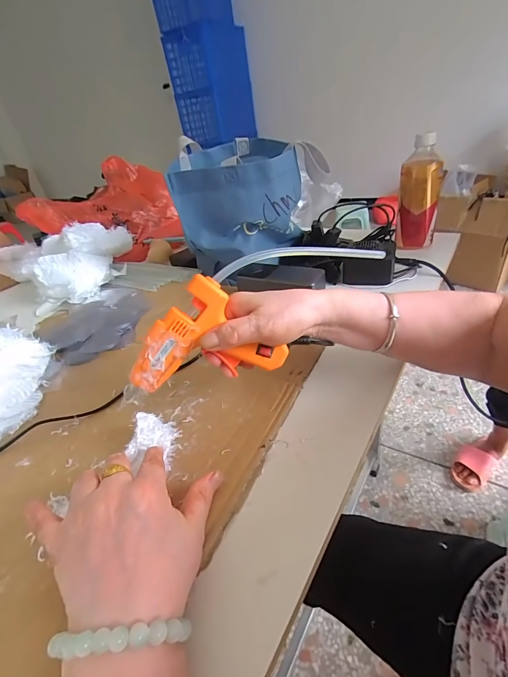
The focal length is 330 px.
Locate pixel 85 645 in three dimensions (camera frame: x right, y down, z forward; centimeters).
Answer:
(-8.6, 15.6, 16.8)

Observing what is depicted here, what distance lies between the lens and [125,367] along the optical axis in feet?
1.521

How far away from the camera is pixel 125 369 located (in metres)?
0.463

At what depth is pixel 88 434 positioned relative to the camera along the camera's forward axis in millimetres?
355

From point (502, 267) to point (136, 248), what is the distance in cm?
197.6

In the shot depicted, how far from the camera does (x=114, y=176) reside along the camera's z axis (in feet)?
3.158

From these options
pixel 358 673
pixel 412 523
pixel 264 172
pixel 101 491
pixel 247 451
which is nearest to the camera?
pixel 101 491

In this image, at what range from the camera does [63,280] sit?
2.097 feet

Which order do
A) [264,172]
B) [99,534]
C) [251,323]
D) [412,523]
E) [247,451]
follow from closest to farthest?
1. [99,534]
2. [251,323]
3. [247,451]
4. [264,172]
5. [412,523]

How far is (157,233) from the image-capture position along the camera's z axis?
2.967 ft

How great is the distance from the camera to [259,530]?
25.8 centimetres

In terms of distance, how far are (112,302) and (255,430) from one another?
391 mm

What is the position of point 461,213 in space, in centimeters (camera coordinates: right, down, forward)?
(125.7, -75.6, 200.6)

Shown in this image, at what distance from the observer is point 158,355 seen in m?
0.284

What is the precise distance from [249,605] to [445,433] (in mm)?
1225

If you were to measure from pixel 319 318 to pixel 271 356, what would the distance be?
2.22 inches

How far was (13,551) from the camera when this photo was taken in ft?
0.873

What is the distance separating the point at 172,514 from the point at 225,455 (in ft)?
0.275

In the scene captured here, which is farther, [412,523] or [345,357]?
[412,523]

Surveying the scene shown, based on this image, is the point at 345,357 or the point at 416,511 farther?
the point at 416,511

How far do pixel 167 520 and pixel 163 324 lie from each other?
148 millimetres

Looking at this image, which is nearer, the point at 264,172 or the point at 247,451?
the point at 247,451

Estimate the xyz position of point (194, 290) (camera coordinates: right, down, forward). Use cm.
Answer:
(-5.1, -4.1, 28.2)
